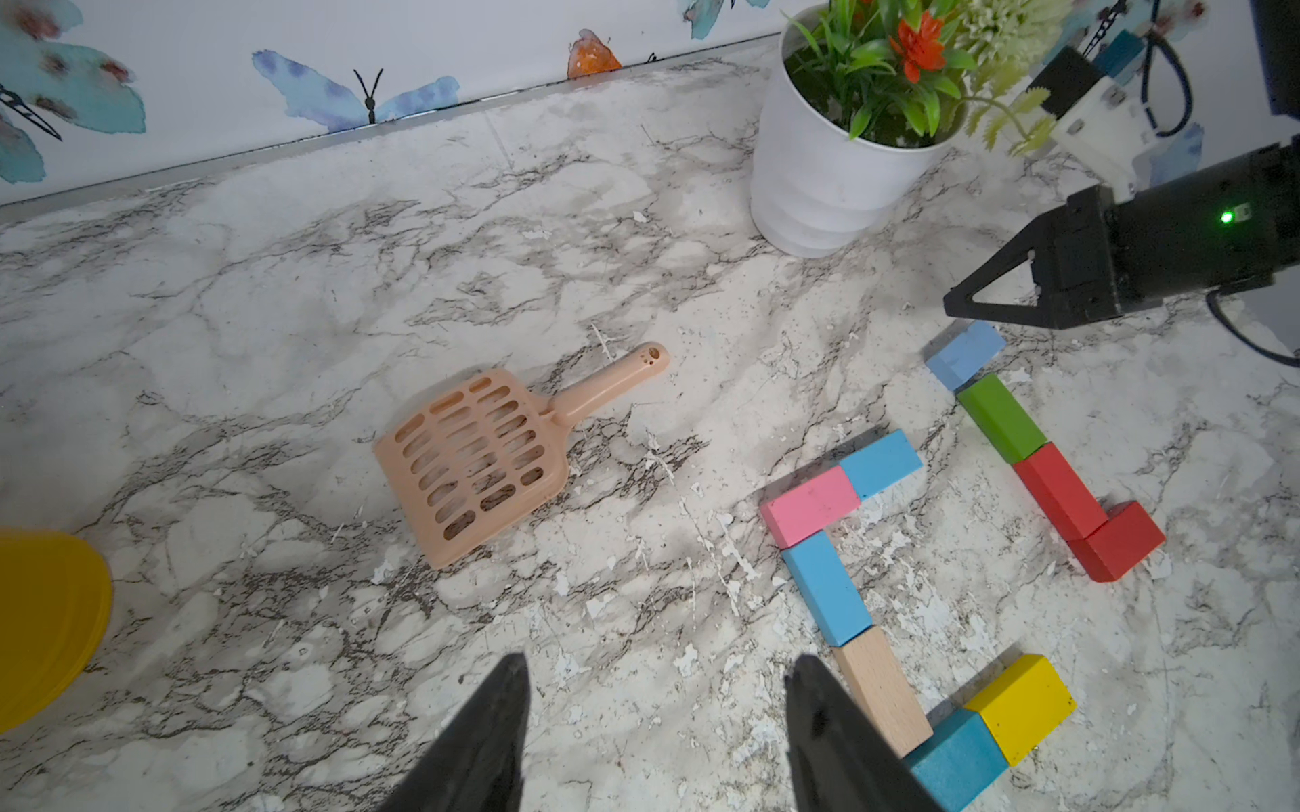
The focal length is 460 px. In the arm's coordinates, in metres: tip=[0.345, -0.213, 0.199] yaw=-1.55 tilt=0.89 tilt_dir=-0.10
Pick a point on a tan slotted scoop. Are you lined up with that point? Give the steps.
Tan slotted scoop: pixel (477, 457)
Spot straight below the gripper: (610, 644)
Offset right in the image ≈ -0.083 m
Offset up in the image ≈ 0.095 m
Image right, in the arm's axes = (cos(yaw), sin(yaw)) = (cos(-1.55), sin(-1.55)) = (0.021, -1.000)
Image up, in the arm's axes = (-sin(yaw), cos(yaw)) = (1.000, 0.021)
Move = offset right · image right + offset up · image up = -0.083 · (0.021, -1.000) + 0.095 · (1.000, 0.021) = (0.093, 0.085) m
Target = tip + move = (0.345, -0.213) + (0.093, 0.085) = (0.438, -0.128) m
Length of the move = √(0.093² + 0.085²) = 0.126 m
Lined up (within 0.02 m)? 0.126 ≥ 0.02, so no
